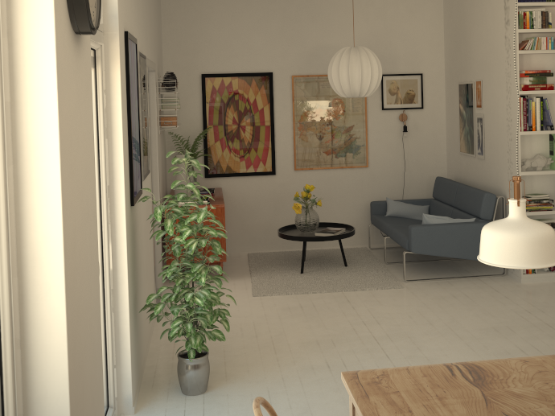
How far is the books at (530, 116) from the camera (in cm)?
637.8
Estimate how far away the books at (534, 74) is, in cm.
639.6
